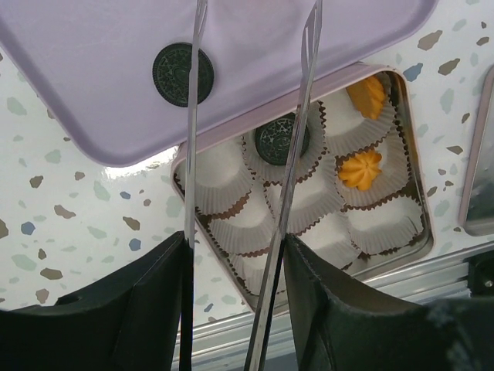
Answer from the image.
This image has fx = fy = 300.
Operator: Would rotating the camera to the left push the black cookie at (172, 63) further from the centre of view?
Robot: no
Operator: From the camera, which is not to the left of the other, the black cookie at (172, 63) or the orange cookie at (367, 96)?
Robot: the orange cookie
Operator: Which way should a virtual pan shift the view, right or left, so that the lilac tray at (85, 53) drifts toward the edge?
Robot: right
